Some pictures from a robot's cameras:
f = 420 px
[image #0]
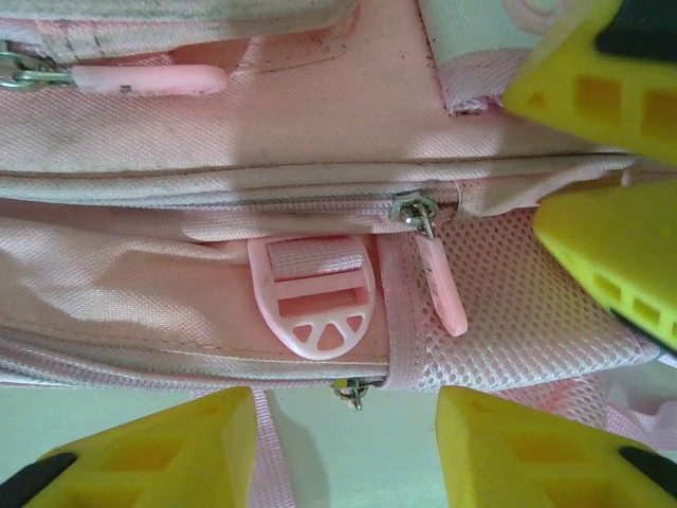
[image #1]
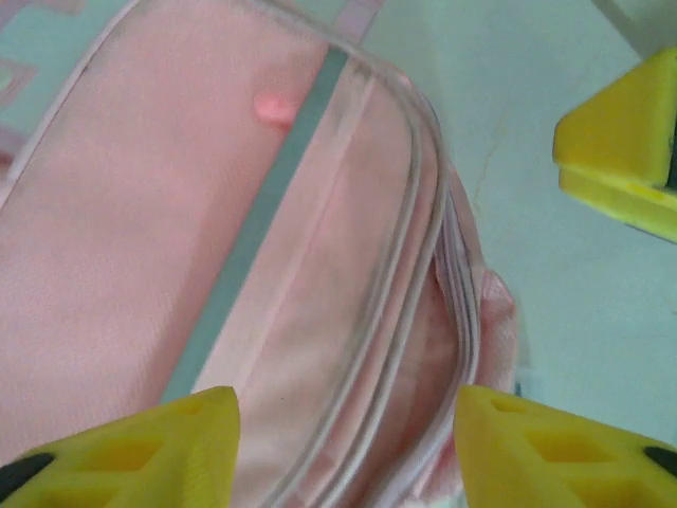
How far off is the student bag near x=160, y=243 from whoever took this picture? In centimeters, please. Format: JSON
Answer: {"estimate_cm": 16.4}
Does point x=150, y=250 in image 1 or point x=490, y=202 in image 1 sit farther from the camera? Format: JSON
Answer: {"estimate": "point x=490, y=202 in image 1"}
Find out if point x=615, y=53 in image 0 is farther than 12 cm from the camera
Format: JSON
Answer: {"estimate": false}
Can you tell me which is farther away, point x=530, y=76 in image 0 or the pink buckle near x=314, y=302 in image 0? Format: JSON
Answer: {"estimate": "pink buckle near x=314, y=302 in image 0"}
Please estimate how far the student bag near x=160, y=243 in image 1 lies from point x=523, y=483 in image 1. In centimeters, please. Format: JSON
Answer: {"estimate_cm": 14.8}
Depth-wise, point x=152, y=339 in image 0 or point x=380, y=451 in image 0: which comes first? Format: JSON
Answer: {"estimate": "point x=152, y=339 in image 0"}
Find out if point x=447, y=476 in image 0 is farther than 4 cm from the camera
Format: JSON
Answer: {"estimate": true}
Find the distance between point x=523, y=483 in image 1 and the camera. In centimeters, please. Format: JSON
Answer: {"estimate_cm": 6.0}
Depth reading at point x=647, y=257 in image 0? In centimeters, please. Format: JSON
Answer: {"estimate_cm": 10.6}
